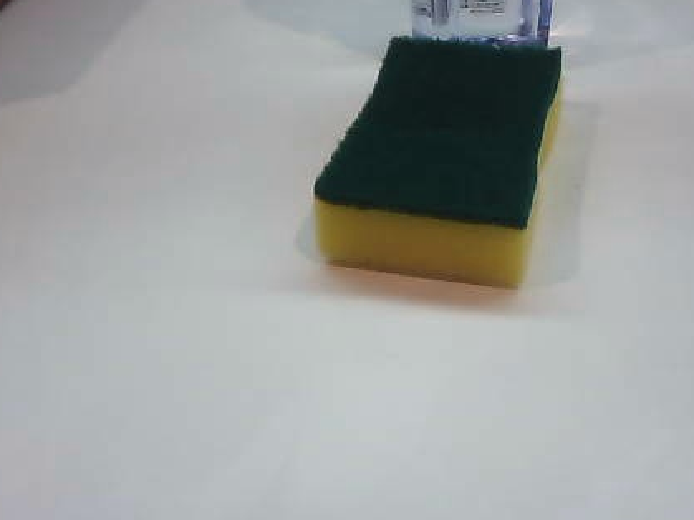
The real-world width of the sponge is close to 2.6 in.
